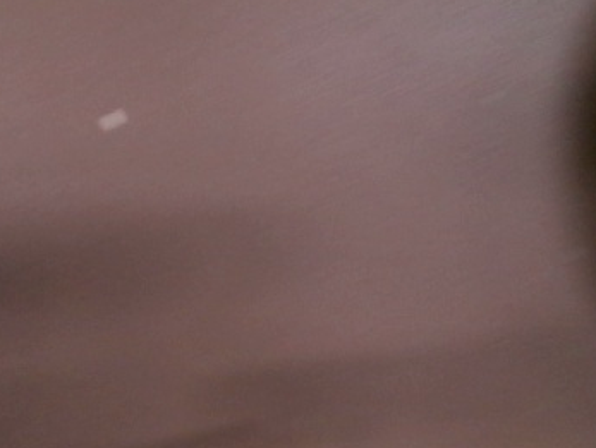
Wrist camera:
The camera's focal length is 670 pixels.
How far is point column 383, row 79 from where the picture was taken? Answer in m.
Roughly 0.214 m.
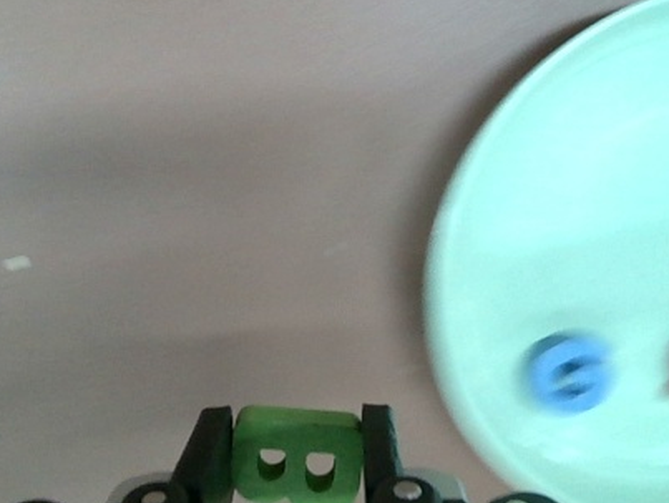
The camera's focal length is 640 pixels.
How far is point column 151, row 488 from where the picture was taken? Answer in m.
Roughly 0.121 m.
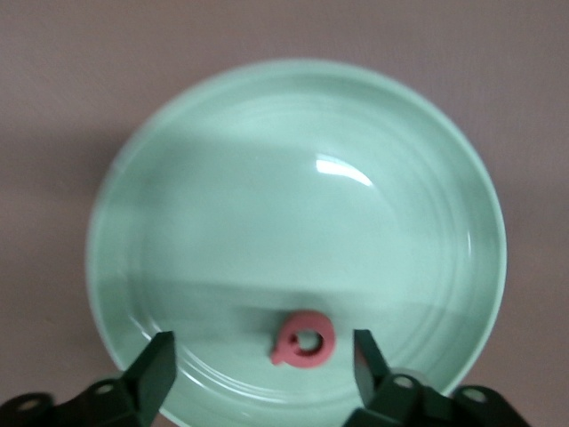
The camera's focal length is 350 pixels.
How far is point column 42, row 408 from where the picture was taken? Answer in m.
Roughly 0.097 m.
